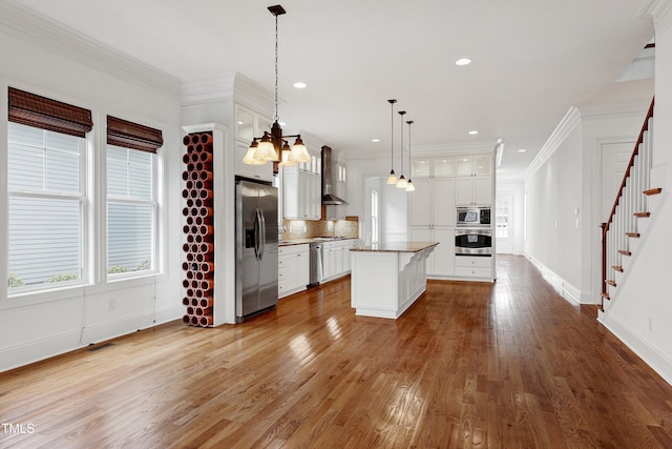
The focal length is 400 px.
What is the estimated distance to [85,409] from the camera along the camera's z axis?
8.39 ft

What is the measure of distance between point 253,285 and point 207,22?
2.95m

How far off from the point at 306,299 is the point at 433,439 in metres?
4.23

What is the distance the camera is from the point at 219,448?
2.11 meters

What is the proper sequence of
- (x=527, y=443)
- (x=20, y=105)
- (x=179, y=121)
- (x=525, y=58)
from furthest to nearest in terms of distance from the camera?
(x=179, y=121)
(x=525, y=58)
(x=20, y=105)
(x=527, y=443)

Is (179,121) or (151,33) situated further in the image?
(179,121)

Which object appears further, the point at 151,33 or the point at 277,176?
the point at 277,176

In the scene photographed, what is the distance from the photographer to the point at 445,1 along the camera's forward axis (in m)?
3.08

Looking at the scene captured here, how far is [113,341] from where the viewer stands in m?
4.04

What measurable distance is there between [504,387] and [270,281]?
129 inches

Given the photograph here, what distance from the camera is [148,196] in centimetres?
462

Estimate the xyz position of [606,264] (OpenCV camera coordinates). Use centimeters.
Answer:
(329, 49, 484)

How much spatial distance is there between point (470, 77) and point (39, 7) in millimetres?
4189

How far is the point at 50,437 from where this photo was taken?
87.1 inches

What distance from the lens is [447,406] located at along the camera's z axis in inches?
102

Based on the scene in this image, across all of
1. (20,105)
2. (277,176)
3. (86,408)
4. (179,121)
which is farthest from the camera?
(277,176)

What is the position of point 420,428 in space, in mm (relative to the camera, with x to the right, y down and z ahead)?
(492, 1186, 2316)

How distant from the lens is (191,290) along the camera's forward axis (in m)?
4.66

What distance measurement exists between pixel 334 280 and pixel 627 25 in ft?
20.2

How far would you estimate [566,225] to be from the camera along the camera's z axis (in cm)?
684

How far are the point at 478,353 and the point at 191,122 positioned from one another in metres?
4.14

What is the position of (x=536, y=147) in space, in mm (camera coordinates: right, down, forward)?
(4405, -1688, 8758)

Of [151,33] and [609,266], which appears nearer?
[151,33]
